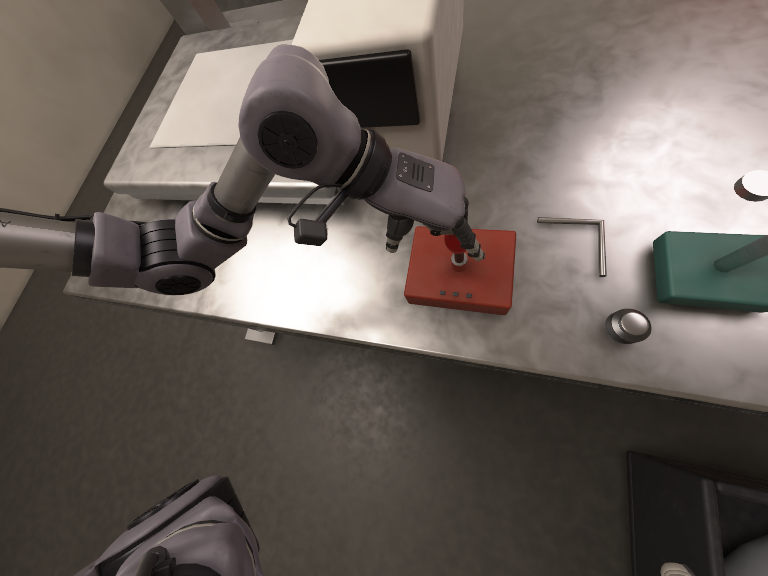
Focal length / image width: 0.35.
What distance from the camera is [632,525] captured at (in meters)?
1.019

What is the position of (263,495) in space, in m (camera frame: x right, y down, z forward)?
(-0.559, 0.963, 1.355)

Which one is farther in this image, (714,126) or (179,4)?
(179,4)

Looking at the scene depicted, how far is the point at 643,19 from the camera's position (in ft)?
2.263

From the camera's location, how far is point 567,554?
1.052 m

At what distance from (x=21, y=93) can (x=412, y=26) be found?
3350mm

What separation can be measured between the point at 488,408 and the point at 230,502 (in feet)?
3.947

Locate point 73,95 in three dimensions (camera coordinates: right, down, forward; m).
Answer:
(-2.534, -1.571, 2.381)

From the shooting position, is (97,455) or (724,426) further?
(97,455)

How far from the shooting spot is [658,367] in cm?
47.0

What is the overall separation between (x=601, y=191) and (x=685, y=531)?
961mm

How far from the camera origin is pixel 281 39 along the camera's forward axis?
83.1cm

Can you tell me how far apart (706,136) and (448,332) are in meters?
0.632

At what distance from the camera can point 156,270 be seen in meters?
0.383

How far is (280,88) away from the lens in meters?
0.200

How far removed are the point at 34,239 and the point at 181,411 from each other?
5.371ft

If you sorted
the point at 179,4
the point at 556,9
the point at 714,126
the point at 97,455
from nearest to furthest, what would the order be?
the point at 714,126 < the point at 556,9 < the point at 179,4 < the point at 97,455

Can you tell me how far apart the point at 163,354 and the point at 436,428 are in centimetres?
162.4

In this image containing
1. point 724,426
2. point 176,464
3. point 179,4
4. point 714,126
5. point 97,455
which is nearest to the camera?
point 714,126

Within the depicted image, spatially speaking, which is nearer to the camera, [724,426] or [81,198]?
[724,426]

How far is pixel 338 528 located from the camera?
4.078 ft

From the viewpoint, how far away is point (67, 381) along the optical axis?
72.45 inches

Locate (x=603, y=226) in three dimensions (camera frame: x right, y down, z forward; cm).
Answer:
(41.2, -11.6, 54.8)
